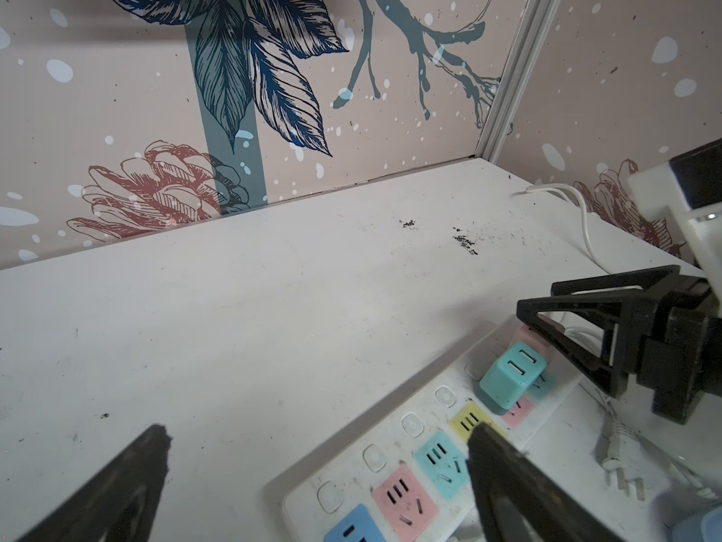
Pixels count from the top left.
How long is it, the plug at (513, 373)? approx. 5.1 centimeters
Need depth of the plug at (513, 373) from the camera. approx. 23.6 centimeters
